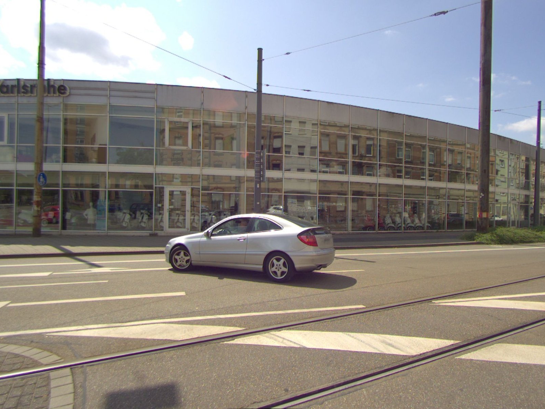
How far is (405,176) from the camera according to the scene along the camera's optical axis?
21025 millimetres

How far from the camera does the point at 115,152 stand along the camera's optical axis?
16057 millimetres

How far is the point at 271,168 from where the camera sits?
17.5 m

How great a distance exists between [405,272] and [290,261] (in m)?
2.78

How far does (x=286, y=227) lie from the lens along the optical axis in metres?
6.75

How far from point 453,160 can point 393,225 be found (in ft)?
61.7

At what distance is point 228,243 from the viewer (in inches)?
296

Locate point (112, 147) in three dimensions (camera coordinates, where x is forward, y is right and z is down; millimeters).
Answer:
(15972, -7651, -2609)

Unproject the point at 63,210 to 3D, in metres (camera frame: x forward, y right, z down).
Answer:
(16.54, -10.43, 0.27)

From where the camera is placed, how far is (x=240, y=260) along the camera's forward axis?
7453mm

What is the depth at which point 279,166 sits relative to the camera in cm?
1769

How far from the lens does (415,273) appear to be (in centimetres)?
738

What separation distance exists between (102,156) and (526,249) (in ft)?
60.5

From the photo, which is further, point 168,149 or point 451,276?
point 168,149

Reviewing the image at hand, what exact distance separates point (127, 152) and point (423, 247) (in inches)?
541

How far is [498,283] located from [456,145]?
19346 millimetres

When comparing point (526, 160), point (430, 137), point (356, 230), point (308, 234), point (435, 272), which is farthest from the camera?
point (526, 160)

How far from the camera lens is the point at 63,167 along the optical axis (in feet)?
54.3

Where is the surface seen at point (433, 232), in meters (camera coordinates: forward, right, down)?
(18.57, 8.82, 1.49)

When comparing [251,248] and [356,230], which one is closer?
[251,248]

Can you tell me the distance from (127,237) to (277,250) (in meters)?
9.22

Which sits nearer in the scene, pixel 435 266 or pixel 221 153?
pixel 435 266

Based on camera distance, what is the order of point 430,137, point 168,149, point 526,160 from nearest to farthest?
point 168,149, point 430,137, point 526,160
